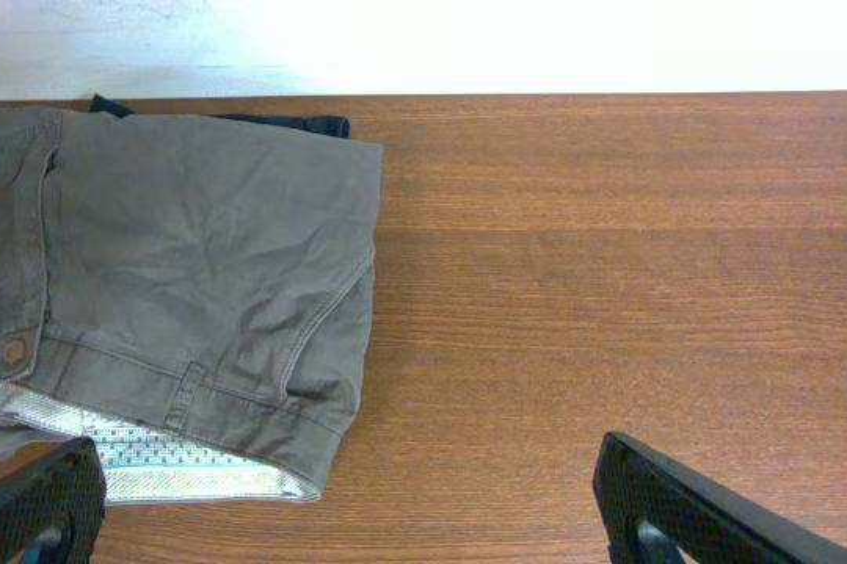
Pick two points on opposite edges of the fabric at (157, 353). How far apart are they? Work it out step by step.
Real span ≈ 26.3 cm
Edge pixels: (149, 499), (172, 116)
Span in pixels = √((172 - 149)² + (499 - 116)²) = 384 px
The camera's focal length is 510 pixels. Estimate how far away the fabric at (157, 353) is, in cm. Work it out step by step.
Depth = focal length × real span / span in pixels = 510 × 26.3 / 384 = 34.9 cm
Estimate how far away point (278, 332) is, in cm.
32.7
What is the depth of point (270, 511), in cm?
36.5
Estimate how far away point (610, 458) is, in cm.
9.1
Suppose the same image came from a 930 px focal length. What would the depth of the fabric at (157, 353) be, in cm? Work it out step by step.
Depth = focal length × real span / span in pixels = 930 × 26.3 / 384 = 63.7 cm
